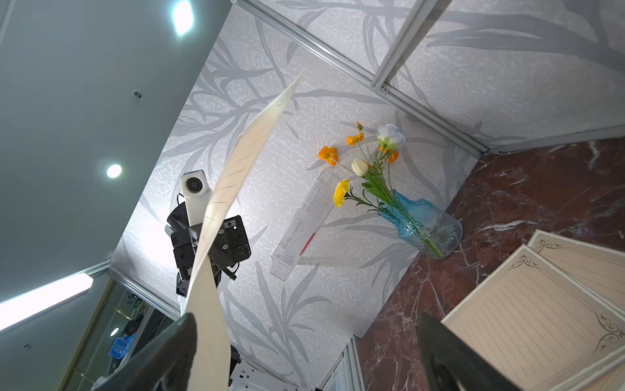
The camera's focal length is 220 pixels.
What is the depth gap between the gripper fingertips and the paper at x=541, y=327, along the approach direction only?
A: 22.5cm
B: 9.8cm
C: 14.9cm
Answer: C
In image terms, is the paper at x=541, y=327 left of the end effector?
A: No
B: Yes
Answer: A
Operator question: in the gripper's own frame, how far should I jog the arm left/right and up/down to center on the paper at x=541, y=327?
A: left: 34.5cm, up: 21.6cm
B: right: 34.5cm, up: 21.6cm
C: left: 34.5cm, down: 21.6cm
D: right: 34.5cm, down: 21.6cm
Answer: D
